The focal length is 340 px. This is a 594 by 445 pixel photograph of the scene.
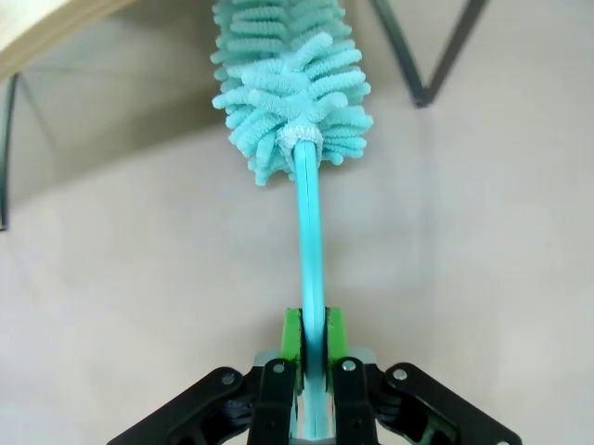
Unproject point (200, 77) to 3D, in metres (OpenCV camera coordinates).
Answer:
(-0.075, -0.121, 0.240)

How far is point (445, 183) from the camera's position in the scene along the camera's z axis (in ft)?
0.702

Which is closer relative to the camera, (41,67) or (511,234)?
(511,234)

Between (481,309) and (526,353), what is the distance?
61mm

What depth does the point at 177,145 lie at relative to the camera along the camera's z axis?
23.8 cm

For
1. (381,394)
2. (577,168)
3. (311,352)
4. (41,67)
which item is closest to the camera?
(381,394)

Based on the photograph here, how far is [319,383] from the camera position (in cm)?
13.0

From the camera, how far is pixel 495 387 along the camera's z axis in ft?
0.664

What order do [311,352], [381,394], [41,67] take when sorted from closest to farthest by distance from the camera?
[381,394] → [311,352] → [41,67]

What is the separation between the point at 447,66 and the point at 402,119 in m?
0.066

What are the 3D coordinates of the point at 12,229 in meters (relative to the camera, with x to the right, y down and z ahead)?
(-0.288, 0.000, 0.253)

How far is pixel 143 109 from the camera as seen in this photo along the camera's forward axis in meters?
0.245

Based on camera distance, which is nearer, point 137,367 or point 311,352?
point 311,352

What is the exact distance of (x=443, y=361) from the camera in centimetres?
20.8

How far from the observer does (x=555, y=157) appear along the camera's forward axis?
0.205 metres

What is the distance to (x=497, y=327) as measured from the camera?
0.205m

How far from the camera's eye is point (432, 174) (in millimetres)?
215

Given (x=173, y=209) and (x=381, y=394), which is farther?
(x=173, y=209)

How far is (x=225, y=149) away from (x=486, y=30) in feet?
0.785

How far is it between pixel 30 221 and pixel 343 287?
0.962 ft

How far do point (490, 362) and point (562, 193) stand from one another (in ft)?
0.471

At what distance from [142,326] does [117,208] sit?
95 millimetres

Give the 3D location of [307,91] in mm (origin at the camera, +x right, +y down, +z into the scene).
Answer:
(6, -67, 154)
